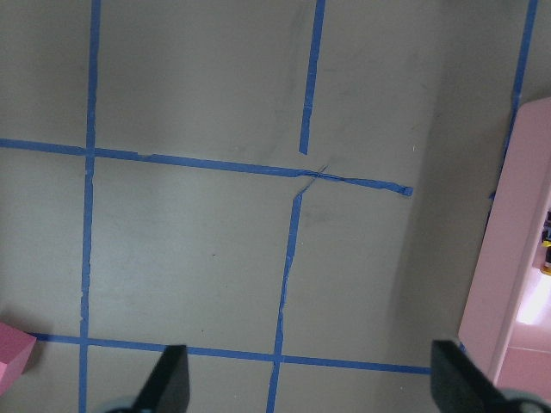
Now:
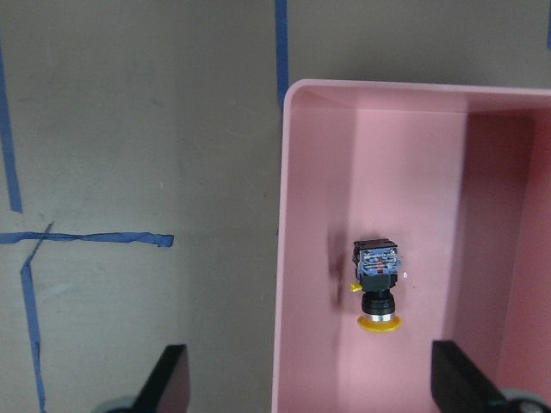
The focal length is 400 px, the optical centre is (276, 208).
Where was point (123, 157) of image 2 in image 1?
[391, 123]
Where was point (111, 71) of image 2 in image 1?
[397, 59]
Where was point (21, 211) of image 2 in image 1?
[306, 153]
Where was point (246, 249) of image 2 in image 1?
[464, 205]
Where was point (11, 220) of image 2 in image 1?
[297, 160]
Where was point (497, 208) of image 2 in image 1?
out of view
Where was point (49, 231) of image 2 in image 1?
[323, 171]
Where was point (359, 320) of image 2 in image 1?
[544, 268]
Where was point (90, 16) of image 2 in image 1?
[392, 17]
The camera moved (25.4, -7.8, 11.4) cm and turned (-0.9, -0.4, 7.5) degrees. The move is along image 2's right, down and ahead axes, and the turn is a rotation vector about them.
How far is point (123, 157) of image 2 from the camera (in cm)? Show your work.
Match in image 1: (391, 123)
Lens distortion: small
Without the rotation = (391, 123) rotated by (0.9, 0.4, -7.5) degrees = (382, 102)
Shift in x = 382 - 123 = 259 px
Pixels from centre = 382 - 276 = 106 px
Depth = (focal length * move right - pixels from centre * move ahead) / shift = (400 * 25.4 - 106 * 11.4) / 259 = (10160 - 1208.4) / 259 = 8951.6 / 259 = 34.6 cm
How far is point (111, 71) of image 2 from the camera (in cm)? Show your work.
Match in image 1: (397, 59)
Lens distortion: small
Without the rotation = (397, 59) rotated by (0.9, 0.4, -7.5) degrees = (380, 37)
Shift in x = 380 - 111 = 269 px
Pixels from centre = 380 - 276 = 104 px
Depth = (focal length * move right - pixels from centre * move ahead) / shift = (400 * 25.4 - 104 * 11.4) / 269 = (10160 - 1185.6) / 269 = 8974.4 / 269 = 33.4 cm
